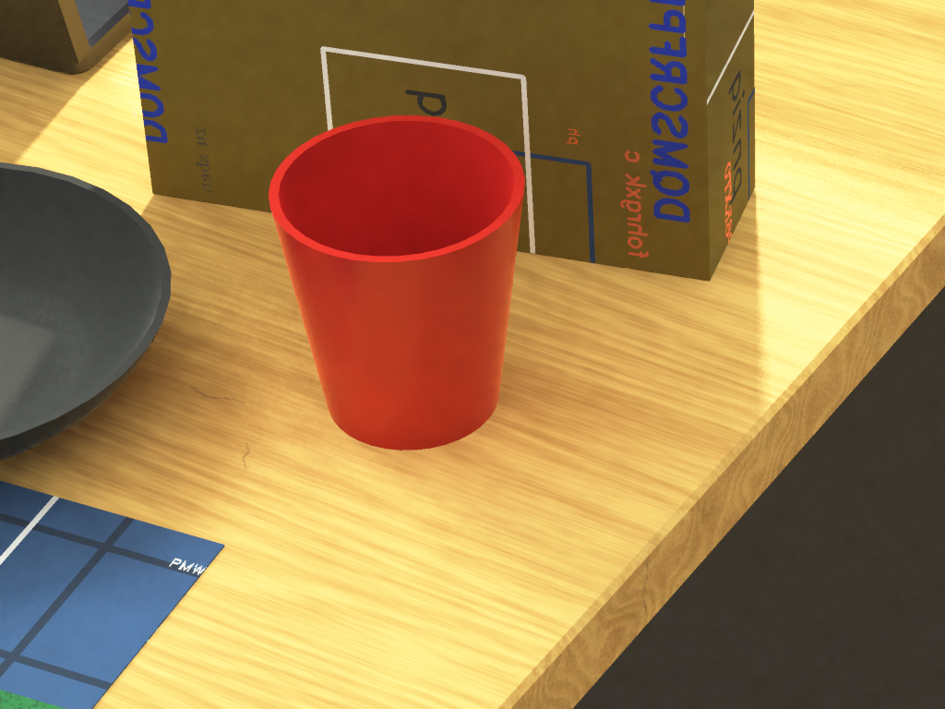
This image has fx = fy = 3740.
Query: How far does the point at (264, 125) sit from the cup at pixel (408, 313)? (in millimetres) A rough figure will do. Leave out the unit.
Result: 148
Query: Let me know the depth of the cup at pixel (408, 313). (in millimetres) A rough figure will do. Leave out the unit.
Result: 1103
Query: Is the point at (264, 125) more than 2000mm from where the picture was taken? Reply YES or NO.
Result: NO
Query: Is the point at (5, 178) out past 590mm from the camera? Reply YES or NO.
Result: YES
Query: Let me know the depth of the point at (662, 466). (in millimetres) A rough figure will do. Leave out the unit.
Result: 1132
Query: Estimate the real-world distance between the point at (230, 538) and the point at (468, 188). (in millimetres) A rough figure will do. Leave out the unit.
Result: 132
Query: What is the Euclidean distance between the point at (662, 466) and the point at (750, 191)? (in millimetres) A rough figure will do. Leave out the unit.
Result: 143
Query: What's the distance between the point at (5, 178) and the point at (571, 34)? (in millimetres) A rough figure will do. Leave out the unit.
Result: 196
